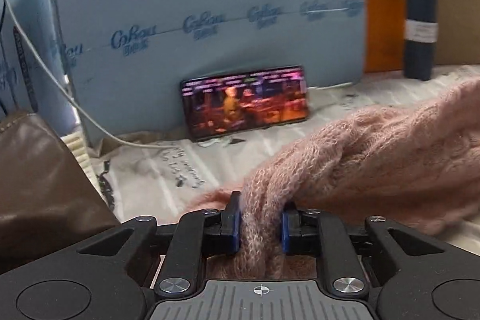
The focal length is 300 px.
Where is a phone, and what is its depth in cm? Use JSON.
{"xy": [246, 103], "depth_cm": 36.5}
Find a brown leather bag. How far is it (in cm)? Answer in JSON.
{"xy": [11, 178], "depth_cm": 15.5}
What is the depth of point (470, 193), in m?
0.174
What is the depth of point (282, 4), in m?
0.384
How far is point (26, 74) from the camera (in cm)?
28.7
